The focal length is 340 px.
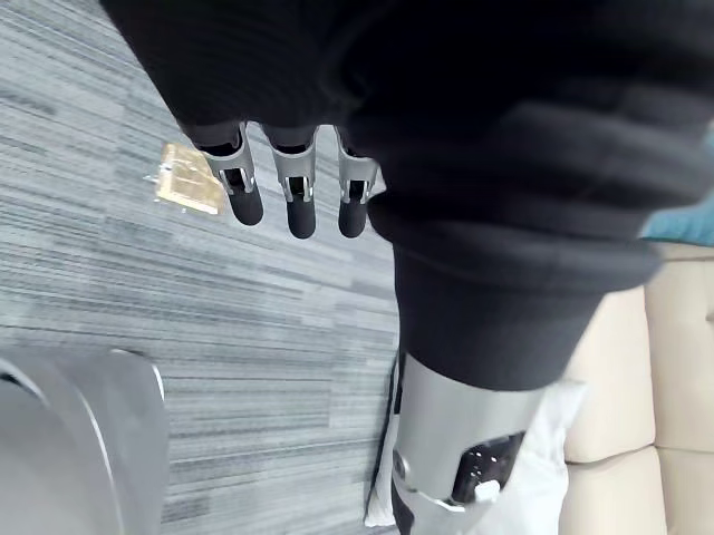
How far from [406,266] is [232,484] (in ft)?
2.156

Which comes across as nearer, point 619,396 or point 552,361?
point 552,361

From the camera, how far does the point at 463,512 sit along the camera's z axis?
0.075m

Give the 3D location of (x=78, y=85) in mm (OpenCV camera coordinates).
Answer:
(-409, -275, 476)

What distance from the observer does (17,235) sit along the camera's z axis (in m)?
0.422

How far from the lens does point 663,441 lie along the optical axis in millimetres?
1053

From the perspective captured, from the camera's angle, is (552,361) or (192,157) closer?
(552,361)

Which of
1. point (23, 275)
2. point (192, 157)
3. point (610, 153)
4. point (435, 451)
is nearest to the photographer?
point (610, 153)

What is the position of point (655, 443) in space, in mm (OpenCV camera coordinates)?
(910, 519, 1057)

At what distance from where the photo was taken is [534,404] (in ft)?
0.218

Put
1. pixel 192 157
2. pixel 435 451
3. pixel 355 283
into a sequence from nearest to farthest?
1. pixel 435 451
2. pixel 192 157
3. pixel 355 283

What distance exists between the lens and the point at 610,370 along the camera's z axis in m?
0.828

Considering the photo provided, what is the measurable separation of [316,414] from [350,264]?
325 mm

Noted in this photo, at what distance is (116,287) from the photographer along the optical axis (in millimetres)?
481

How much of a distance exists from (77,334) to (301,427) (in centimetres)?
39.8

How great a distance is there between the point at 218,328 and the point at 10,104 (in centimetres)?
40.1

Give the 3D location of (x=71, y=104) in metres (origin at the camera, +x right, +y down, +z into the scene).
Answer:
(-0.412, -0.244, 0.469)

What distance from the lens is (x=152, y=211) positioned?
0.518 meters

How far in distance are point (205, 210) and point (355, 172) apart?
509mm

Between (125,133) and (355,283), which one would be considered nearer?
(125,133)

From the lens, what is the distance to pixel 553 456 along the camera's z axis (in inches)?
29.46

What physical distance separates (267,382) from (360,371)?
22.1 centimetres

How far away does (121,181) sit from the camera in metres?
0.496
